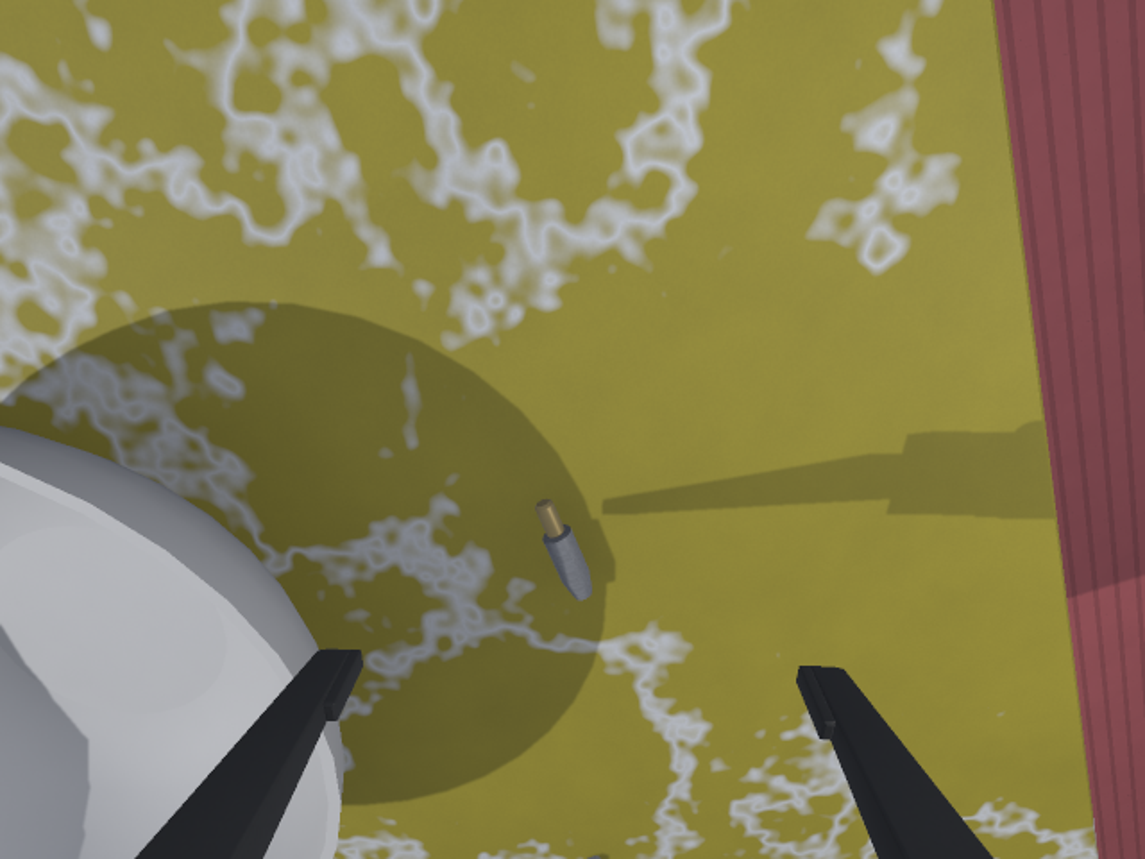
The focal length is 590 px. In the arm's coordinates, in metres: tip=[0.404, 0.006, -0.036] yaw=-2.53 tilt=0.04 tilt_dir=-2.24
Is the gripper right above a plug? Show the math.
Plug: at (564, 552)
Spot straight below the gripper: (575, 540)
Error right in the picture ≈ -0.003 m
Error up in the picture ≈ -0.001 m
Picture right, in the arm's axes = (cos(yaw), sin(yaw)) = (cos(-2.53), sin(-2.53)) = (-0.819, -0.574)
Picture up, in the arm's axes = (-sin(yaw), cos(yaw)) = (0.574, -0.819)
Move = error right × picture right + error up × picture up = -0.003 × (-0.819, -0.574) + (-0.001) × (0.574, -0.819) = (0.002, 0.003) m
Target = tip + move = (0.404, 0.006) + (0.002, 0.003) = (0.406, 0.009) m
Distance to move = √(0.002² + 0.003²) = 0.004 m
Lined up (within 0.02 m)? 0.004 < 0.02, so yes
